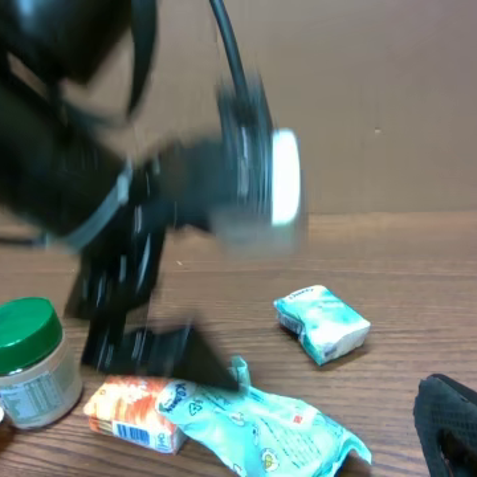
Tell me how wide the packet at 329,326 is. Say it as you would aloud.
Three inches.

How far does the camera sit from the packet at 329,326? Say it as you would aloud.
Fourteen inches.

